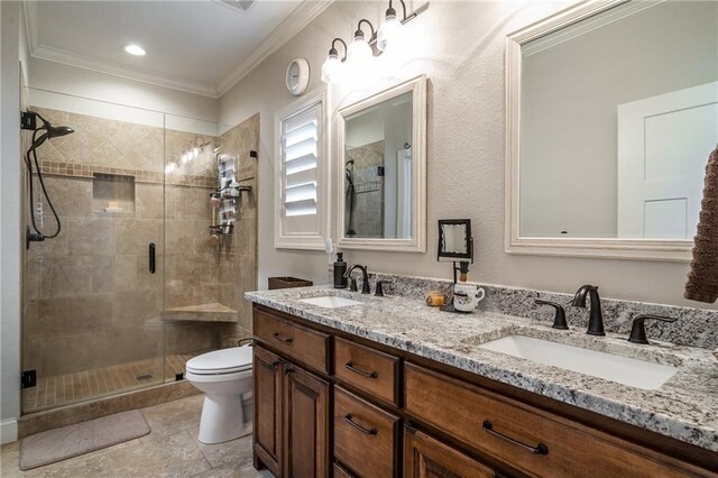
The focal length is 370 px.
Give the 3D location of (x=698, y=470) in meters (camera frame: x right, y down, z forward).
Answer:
(0.52, 0.35, 0.57)

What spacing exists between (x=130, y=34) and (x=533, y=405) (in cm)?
344

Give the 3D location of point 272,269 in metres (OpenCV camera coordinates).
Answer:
(-0.68, 0.24, 2.92)

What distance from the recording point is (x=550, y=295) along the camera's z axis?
1.25 metres

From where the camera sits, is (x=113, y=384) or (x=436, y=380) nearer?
(x=436, y=380)

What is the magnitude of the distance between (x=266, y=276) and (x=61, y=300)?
1594 mm

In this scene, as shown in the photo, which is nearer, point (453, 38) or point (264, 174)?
point (453, 38)

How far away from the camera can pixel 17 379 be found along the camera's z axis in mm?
2283

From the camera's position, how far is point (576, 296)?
108cm

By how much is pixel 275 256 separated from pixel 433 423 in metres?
2.12

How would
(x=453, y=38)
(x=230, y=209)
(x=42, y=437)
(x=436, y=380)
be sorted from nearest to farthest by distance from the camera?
(x=436, y=380)
(x=453, y=38)
(x=42, y=437)
(x=230, y=209)

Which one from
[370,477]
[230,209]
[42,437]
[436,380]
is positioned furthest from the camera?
[230,209]

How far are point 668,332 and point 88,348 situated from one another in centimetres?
370

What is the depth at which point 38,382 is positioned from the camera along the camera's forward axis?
2.61m

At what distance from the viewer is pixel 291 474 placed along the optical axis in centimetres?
158

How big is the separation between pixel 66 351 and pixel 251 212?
1.78 metres

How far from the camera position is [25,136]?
96.6 inches

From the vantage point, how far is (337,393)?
1314 millimetres

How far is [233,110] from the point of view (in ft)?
11.7

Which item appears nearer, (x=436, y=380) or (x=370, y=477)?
(x=436, y=380)

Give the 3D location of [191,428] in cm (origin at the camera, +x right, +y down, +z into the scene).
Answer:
(-108, 121, 239)

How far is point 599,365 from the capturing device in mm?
1036

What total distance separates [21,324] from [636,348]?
10.4 feet
